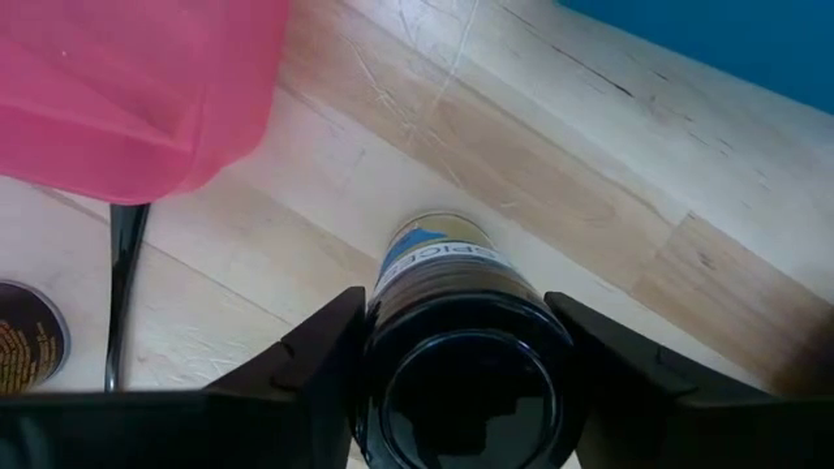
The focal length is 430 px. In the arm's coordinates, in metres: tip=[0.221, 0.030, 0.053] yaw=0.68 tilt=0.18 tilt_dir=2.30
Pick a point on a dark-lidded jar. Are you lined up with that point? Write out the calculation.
Dark-lidded jar: pixel (448, 306)
Spot straight below the gripper: (459, 309)
Gap right in the image ≈ -0.004 m
Gap up in the image ≈ 0.012 m
Image right, in the arm's axes = (cos(yaw), sin(yaw)) = (cos(0.68), sin(0.68)) = (0.778, 0.629)
Image up, in the arm's axes = (-sin(yaw), cos(yaw)) = (-0.629, 0.778)
Move = gap right · image right + gap up · image up = -0.004 · (0.778, 0.629) + 0.012 · (-0.629, 0.778) = (-0.011, 0.007) m
Goal = tip + move = (0.221, 0.030) + (-0.011, 0.007) = (0.210, 0.037) m
Length of the move = √((-0.011)² + 0.007²) = 0.013 m
Lined up (within 0.02 m)? 0.013 < 0.02, so yes
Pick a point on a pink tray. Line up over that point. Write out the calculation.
Pink tray: pixel (130, 90)
Spot straight below the gripper: (459, 309)
Gap right in the image ≈ -0.123 m
Gap up in the image ≈ 0.065 m
Image right, in the arm's axes = (cos(yaw), sin(yaw)) = (cos(0.68), sin(0.68)) = (0.778, 0.629)
Image up, in the arm's axes = (-sin(yaw), cos(yaw)) = (-0.629, 0.778)
Move = gap right · image right + gap up · image up = -0.123 · (0.778, 0.629) + 0.065 · (-0.629, 0.778) = (-0.137, -0.027) m
Goal = tip + move = (0.221, 0.030) + (-0.137, -0.027) = (0.084, 0.003) m
Length of the move = √((-0.137)² + (-0.027)²) = 0.140 m
Lined up already (within 0.02 m)? 0.140 ≥ 0.02, so no
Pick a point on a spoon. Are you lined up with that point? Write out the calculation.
Spoon: pixel (124, 282)
Spot straight below the gripper: (459, 309)
Gap right in the image ≈ -0.135 m
Gap up in the image ≈ -0.013 m, after correcting for the viewing angle (in raw pixels, the point is above the landing spot)
Image right, in the arm's axes = (cos(yaw), sin(yaw)) = (cos(0.68), sin(0.68)) = (0.778, 0.629)
Image up, in the arm's axes = (-sin(yaw), cos(yaw)) = (-0.629, 0.778)
Move = gap right · image right + gap up · image up = -0.135 · (0.778, 0.629) + (-0.013) · (-0.629, 0.778) = (-0.097, -0.095) m
Goal = tip + move = (0.221, 0.030) + (-0.097, -0.095) = (0.124, -0.065) m
Length of the move = √((-0.097)² + (-0.095)²) = 0.136 m
Lined up (within 0.02 m)? 0.136 ≥ 0.02, so no
